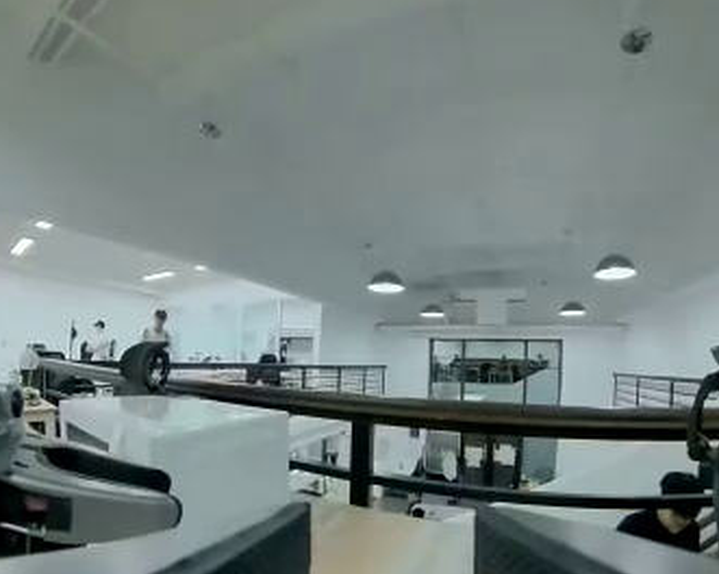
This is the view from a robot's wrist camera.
The z-distance from the camera to the point at <657, 190> is 2.98 m.
The extra depth of the point at <641, 409> over the point at <183, 490> is 0.19 m.
Taking depth into account, the point at <198, 516> and the point at <550, 103> are 3.50 m apart.
The depth of the point at <565, 244> is 4.43 m.
From where the picture was taken, the point at <615, 125> is about 2.49 m away.
